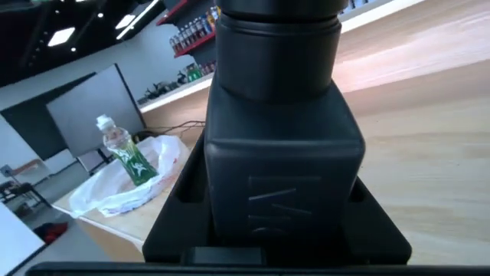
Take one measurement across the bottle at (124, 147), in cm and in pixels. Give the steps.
Actual size: about 5.8 cm
Edge pixels: (114, 155), (132, 142)
Apparent size = sqrt((132 - 114)^2 + (155 - 142)^2) = 22 px
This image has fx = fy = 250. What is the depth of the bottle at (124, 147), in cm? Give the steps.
Depth = focal length * actual size / apparent size = 250 * 5.8 / 22 = 65.9 cm
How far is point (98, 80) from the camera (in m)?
1.075
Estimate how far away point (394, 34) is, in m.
0.500
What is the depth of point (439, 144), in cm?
32.8
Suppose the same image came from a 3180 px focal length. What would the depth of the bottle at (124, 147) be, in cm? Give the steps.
Depth = focal length * actual size / apparent size = 3180 * 5.8 / 22 = 838.4 cm
